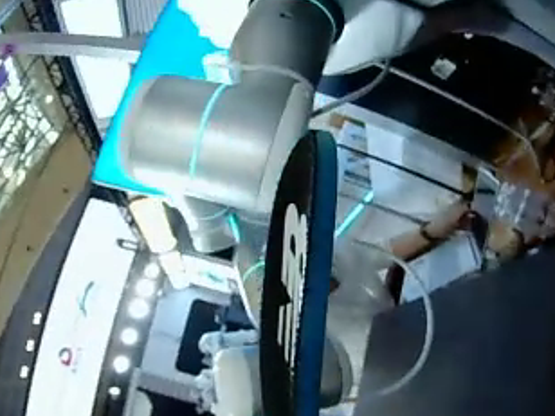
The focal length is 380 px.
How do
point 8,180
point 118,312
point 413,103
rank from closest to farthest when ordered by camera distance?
point 413,103
point 8,180
point 118,312

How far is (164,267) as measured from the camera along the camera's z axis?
6.486 metres

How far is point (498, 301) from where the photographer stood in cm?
52.2

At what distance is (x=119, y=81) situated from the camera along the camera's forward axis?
3150 mm

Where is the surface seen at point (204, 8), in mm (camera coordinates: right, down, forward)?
(-112, -305, 511)

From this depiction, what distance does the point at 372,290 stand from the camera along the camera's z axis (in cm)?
134.3

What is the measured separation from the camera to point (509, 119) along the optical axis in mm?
1755

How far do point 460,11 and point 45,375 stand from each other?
721.8cm

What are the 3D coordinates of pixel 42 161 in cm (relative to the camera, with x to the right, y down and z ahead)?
(-369.4, -92.7, 520.6)

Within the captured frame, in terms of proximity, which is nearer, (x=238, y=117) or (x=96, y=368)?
(x=238, y=117)

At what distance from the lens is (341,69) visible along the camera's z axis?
0.570 metres

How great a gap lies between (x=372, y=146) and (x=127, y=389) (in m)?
5.717

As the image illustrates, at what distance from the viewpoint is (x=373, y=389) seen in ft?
2.806

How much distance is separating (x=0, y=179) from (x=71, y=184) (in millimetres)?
1403

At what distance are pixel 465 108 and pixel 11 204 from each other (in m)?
5.896

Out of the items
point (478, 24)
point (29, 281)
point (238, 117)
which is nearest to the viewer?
point (238, 117)

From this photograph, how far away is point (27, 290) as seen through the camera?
5.285m

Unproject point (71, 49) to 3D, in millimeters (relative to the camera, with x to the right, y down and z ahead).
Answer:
(-1136, -936, 1773)

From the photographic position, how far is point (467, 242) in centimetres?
110.9

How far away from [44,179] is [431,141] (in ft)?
18.470

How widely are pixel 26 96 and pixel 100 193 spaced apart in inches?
98.98

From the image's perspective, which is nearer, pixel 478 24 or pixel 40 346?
pixel 478 24

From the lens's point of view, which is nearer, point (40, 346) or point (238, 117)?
point (238, 117)
